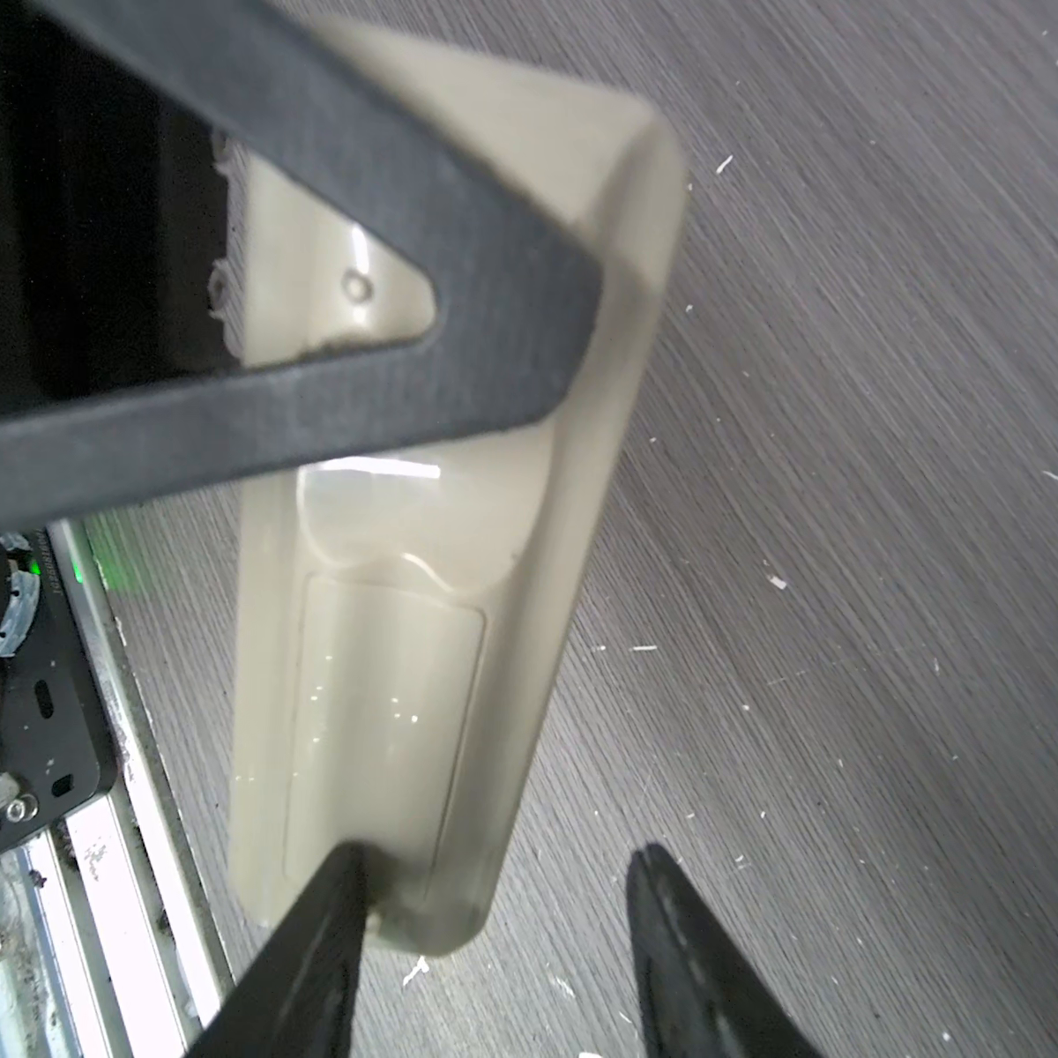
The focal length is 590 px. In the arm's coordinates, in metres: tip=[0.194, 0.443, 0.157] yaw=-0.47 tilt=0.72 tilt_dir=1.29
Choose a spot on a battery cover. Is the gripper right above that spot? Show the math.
Battery cover: at (391, 733)
Going straight down, the gripper lands at: (493, 873)
Error right in the picture ≈ -0.012 m
Error up in the picture ≈ 0.021 m
Picture right, in the arm's axes = (cos(yaw), sin(yaw)) = (cos(-0.47), sin(-0.47)) = (0.892, -0.453)
Picture up, in the arm's axes = (-sin(yaw), cos(yaw)) = (0.453, 0.892)
Move = error right · picture right + error up · picture up = -0.012 · (0.892, -0.453) + 0.021 · (0.453, 0.892) = (-0.001, 0.024) m
Goal = tip + move = (0.194, 0.443) + (-0.001, 0.024) = (0.193, 0.467) m
Distance to move = √((-0.001)² + 0.024²) = 0.024 m
Lined up (within 0.02 m)? 0.024 ≥ 0.02, so no
